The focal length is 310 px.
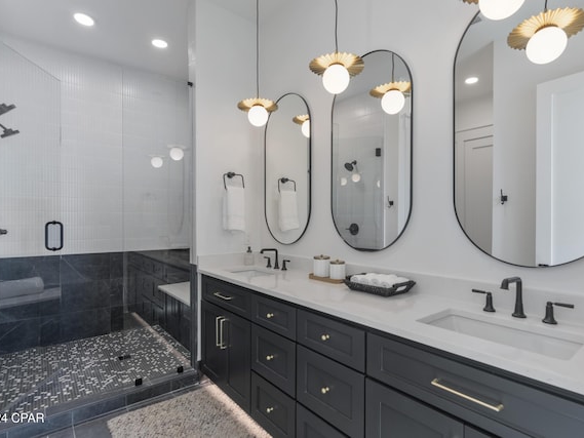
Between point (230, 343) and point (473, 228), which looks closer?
point (473, 228)

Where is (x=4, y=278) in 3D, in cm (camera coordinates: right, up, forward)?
(-243, -50, 271)

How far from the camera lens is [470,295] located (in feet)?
5.00

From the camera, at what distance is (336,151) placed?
7.47ft

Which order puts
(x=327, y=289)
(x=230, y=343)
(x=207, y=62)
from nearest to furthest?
(x=327, y=289), (x=230, y=343), (x=207, y=62)

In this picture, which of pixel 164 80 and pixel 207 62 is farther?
pixel 164 80

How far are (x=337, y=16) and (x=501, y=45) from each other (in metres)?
1.20

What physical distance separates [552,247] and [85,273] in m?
3.92

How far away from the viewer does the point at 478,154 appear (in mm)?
1511

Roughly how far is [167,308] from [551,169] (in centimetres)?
312

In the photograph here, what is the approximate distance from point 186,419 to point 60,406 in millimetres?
828

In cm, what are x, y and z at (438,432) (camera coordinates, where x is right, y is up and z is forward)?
(49, -71, 104)

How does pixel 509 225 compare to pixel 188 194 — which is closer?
pixel 509 225

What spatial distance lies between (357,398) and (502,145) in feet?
4.28

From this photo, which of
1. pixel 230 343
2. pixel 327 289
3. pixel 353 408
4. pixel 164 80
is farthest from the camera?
pixel 164 80

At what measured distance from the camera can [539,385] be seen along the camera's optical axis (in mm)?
832

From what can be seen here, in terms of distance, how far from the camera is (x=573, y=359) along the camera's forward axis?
2.97ft

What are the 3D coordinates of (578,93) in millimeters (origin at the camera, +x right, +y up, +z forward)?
(1137, 497, 1223)

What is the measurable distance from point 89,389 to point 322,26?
3190mm

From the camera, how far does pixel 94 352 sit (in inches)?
118

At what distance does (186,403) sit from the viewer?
2.30 m

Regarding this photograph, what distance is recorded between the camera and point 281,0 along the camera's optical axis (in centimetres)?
262

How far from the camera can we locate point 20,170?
260 cm
